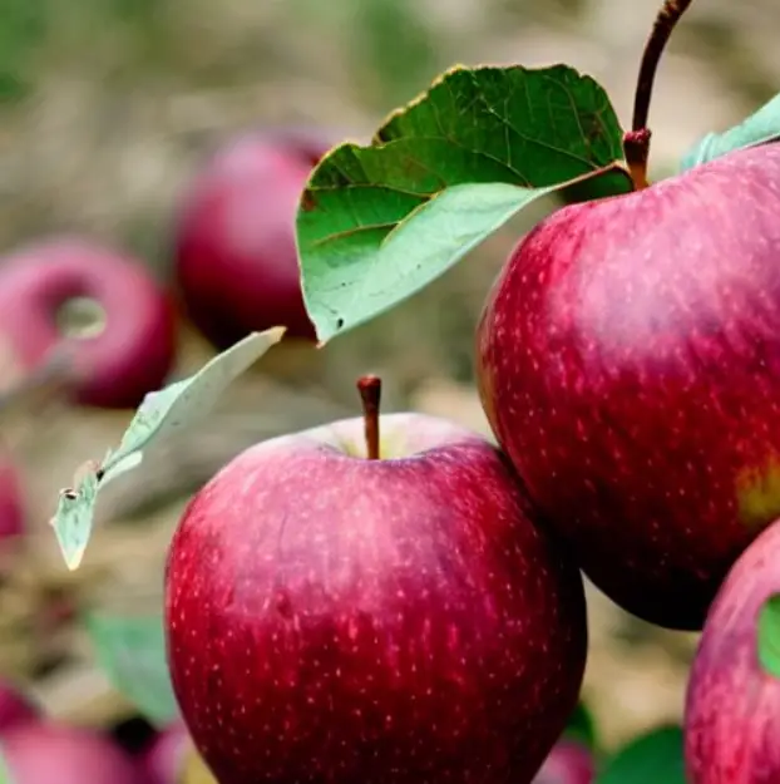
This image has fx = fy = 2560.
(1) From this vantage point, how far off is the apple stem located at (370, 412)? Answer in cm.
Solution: 47.7 cm
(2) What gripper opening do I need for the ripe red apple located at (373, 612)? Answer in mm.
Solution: 73 mm
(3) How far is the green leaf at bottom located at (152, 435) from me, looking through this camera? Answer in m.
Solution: 0.420 m
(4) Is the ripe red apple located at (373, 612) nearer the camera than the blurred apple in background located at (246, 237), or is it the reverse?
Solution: the ripe red apple
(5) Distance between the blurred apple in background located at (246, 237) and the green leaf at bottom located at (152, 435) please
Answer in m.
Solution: 0.547 m
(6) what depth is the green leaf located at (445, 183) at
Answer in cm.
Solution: 43.9 cm
